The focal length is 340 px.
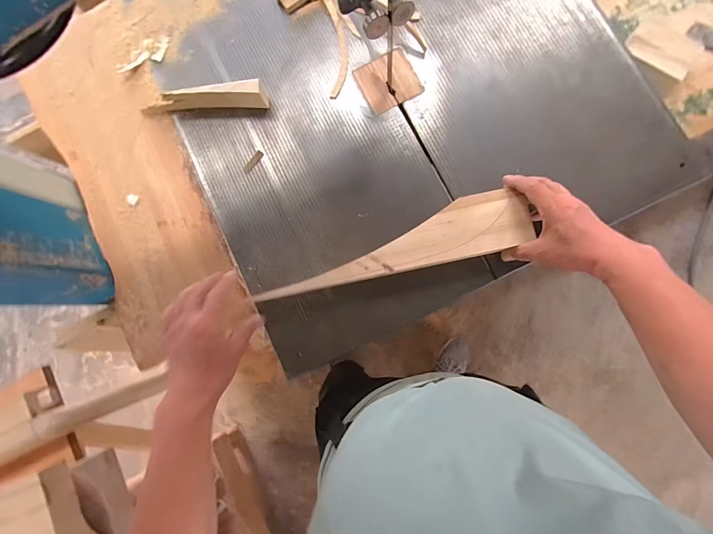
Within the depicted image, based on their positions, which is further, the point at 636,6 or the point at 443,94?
the point at 636,6

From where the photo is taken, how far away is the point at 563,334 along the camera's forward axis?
1.32 m

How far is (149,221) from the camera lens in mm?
540

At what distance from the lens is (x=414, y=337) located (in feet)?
4.48

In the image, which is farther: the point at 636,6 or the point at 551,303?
the point at 551,303

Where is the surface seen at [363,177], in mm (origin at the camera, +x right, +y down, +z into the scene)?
(11, -136, 515)

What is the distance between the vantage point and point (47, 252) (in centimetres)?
44.6

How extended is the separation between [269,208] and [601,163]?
502 mm

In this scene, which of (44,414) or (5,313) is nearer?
(44,414)

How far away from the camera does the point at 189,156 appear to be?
0.55m

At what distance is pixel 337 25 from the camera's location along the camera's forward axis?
0.55 metres

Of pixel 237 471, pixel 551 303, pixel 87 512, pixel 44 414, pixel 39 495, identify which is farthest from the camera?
pixel 551 303

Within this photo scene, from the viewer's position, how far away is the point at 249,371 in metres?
1.37

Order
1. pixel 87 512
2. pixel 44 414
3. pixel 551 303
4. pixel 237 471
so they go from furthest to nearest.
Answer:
pixel 551 303 > pixel 237 471 > pixel 44 414 > pixel 87 512

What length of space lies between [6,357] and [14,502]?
129.3 centimetres

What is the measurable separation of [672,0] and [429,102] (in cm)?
55.2

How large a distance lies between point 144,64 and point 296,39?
0.855 feet

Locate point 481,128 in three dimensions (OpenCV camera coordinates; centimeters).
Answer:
(19.2, -21.3, 52.8)

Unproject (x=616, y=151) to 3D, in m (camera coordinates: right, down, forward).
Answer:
(0.381, -0.170, 0.502)

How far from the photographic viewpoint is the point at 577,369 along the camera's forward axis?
51.87 inches

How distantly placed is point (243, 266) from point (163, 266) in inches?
5.01

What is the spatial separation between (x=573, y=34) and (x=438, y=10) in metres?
0.21

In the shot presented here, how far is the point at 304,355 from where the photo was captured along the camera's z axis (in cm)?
50.4
